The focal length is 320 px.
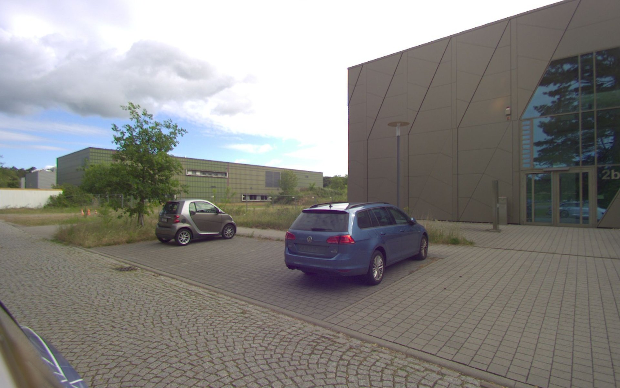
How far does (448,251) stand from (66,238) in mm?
13675

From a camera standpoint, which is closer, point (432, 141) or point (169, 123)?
point (169, 123)

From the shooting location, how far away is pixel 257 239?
12525 millimetres

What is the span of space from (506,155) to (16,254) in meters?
19.6

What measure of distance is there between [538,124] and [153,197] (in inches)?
696

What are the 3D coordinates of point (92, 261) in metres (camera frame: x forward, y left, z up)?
(8.78, 5.81, -1.80)

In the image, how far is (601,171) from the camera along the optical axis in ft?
44.3

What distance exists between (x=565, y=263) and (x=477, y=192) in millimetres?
9760

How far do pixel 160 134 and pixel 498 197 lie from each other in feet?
53.0

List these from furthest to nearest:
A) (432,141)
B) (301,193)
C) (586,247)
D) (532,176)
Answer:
(301,193), (432,141), (532,176), (586,247)

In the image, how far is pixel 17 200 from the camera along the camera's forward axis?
38.8 meters

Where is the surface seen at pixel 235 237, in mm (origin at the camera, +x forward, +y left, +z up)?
(13257, 2862, -1770)

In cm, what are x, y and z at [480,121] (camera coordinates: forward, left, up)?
(1653, -896, 356)

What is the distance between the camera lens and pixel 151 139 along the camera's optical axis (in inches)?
548

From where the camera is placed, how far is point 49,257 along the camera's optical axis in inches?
359

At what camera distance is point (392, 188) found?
1958 cm

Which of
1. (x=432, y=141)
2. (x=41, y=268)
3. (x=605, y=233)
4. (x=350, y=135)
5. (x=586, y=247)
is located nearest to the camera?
(x=41, y=268)

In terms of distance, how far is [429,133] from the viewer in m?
18.2

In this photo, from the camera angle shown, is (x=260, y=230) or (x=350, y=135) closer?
(x=260, y=230)

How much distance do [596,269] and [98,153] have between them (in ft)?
221

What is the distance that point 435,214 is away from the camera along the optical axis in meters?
17.8

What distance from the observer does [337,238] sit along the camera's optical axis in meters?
5.44

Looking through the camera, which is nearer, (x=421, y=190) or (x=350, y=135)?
(x=421, y=190)
